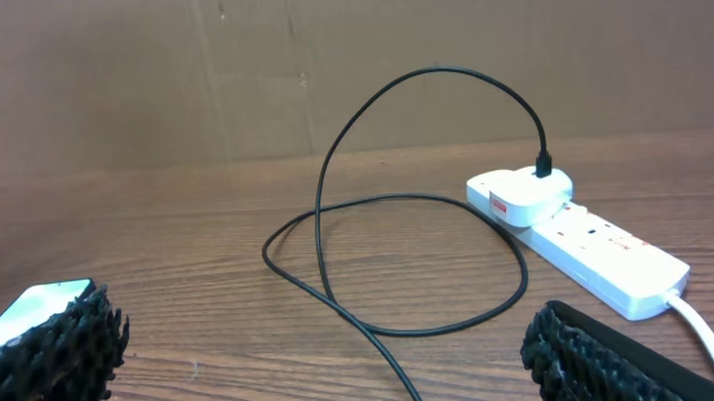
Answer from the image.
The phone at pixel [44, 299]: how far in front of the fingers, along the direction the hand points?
Estimated 24.5 centimeters.
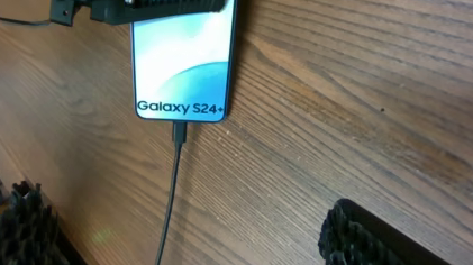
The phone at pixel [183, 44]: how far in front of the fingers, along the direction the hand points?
Estimated 18.7 centimeters.
